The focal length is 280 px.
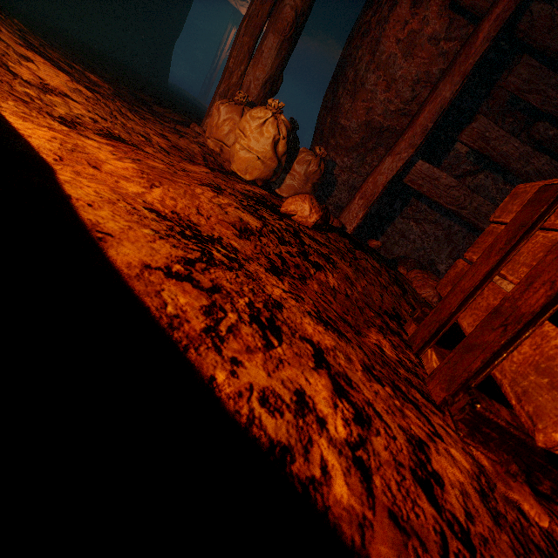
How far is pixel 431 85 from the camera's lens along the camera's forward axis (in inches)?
114

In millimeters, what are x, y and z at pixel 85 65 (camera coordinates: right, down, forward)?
(-2410, -2661, 3482)

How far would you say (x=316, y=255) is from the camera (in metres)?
1.54

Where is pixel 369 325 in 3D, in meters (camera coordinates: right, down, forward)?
(0.40, 0.21, 1.23)

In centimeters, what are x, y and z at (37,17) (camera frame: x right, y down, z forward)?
(-402, -436, 464)

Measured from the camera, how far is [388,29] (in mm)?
2838

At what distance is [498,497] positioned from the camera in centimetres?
55

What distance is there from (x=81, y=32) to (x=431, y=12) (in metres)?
6.69

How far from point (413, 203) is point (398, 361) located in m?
2.90

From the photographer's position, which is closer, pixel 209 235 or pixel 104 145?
pixel 209 235

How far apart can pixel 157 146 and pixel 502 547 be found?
251 centimetres

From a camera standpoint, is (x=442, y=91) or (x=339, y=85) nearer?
(x=442, y=91)

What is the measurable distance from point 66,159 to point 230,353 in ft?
3.56

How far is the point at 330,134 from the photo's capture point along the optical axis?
11.6ft

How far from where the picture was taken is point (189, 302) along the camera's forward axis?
54 cm

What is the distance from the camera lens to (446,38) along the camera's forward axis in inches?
106

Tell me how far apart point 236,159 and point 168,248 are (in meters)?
2.13

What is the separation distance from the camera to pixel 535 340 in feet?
2.34

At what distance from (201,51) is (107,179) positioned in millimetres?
24865

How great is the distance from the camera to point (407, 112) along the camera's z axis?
10.2 feet

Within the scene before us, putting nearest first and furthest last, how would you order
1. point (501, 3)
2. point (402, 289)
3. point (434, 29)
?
point (402, 289)
point (501, 3)
point (434, 29)

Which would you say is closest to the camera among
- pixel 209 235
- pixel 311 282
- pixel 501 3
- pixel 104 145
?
pixel 209 235

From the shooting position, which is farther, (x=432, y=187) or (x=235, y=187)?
(x=432, y=187)
